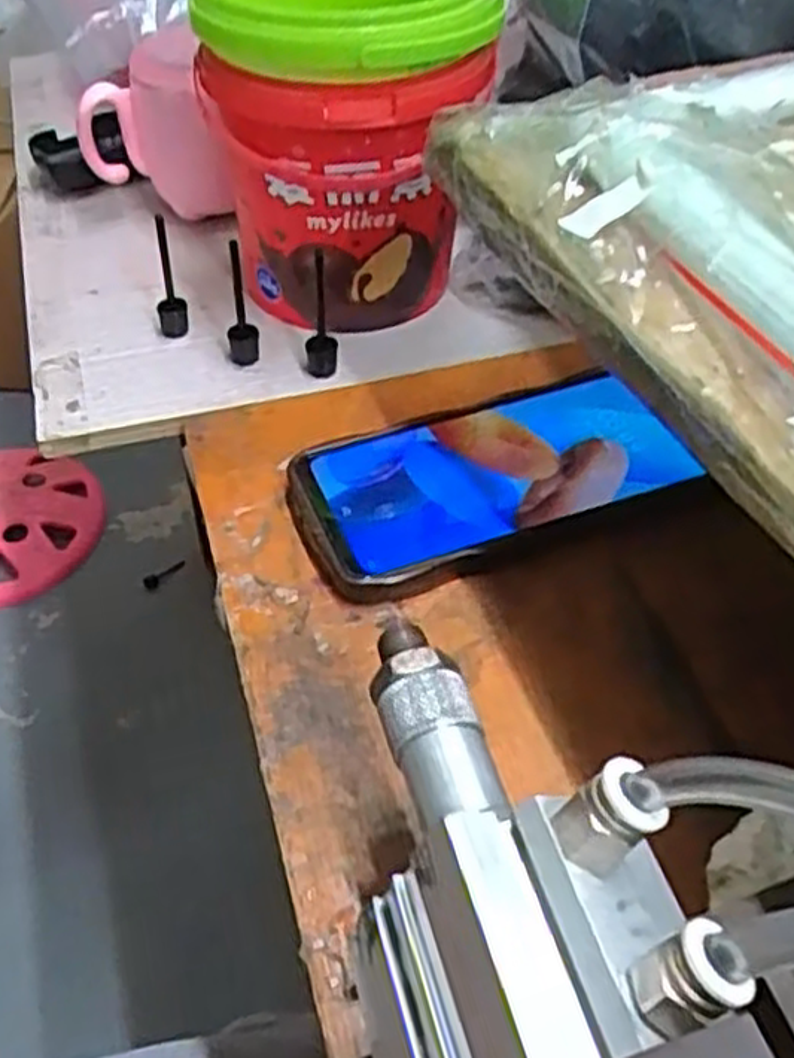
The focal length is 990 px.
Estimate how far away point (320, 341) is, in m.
0.446
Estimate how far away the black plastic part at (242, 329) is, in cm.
46.3
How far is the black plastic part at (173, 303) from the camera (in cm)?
47.7
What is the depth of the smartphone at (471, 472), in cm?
39.7
